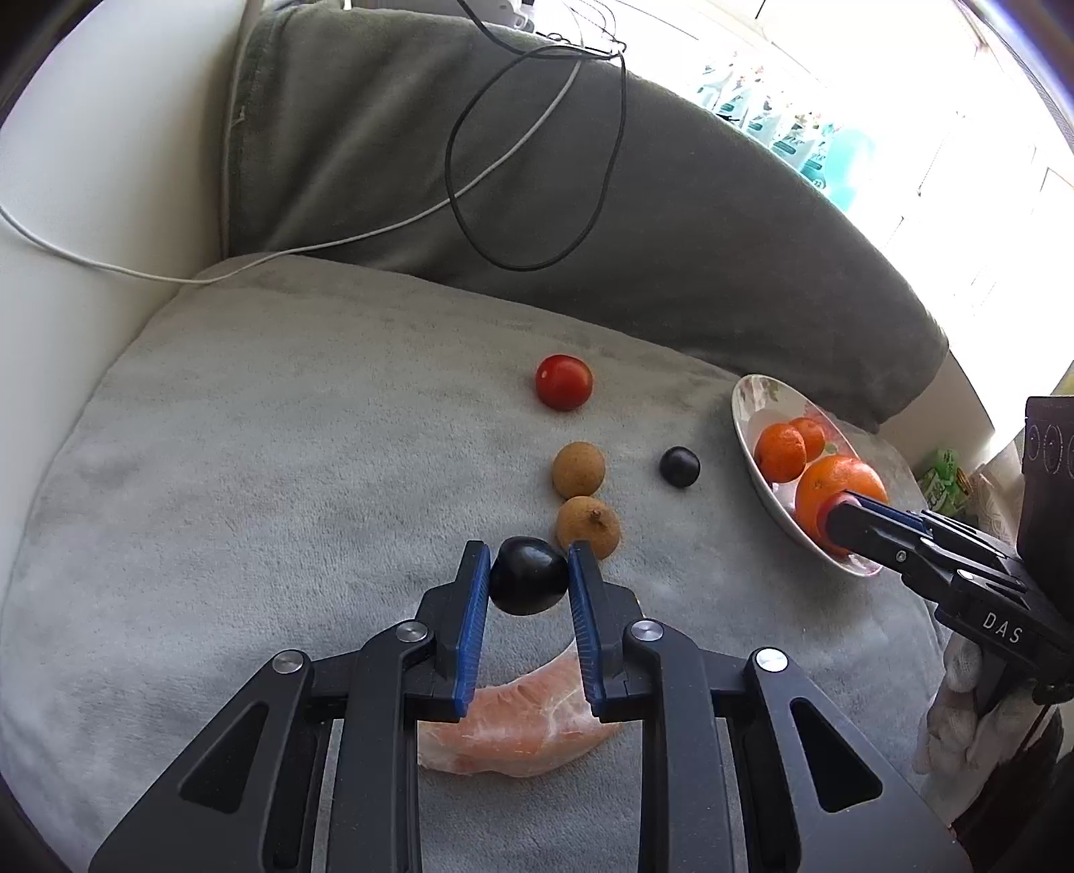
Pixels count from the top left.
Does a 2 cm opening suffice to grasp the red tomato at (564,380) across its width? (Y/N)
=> N
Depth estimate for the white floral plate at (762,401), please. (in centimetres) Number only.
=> 28.6
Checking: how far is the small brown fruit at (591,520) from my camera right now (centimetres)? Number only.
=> 16.4
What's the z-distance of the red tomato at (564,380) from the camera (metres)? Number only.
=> 0.221
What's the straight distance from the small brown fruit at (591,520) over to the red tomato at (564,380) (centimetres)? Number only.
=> 8.7
